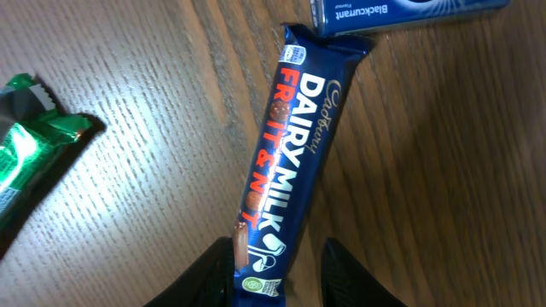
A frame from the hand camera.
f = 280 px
<question>How far forward must the end effector still travel before its fingertips draw level with the blue packet located at (x=319, y=60), in mm?</question>
<answer>56</answer>
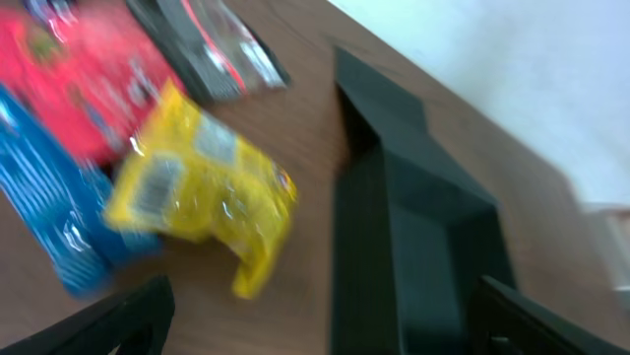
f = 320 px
<question>How far forward must the end effector still travel before its fingertips draw level with the blue packet located at (x=57, y=191), in mm?</question>
<answer>86</answer>
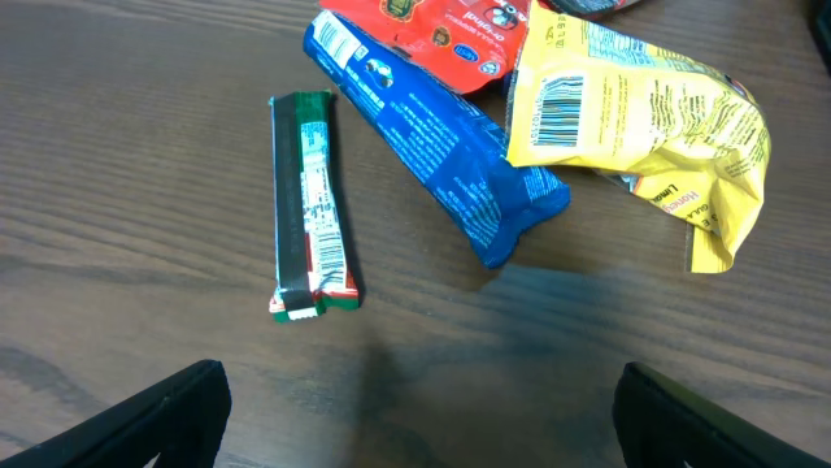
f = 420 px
<question>How far forward must the end effector still travel before its fingertips draw level with the puffed yellow packet located at (x=627, y=111), in mm?</question>
<answer>113</answer>
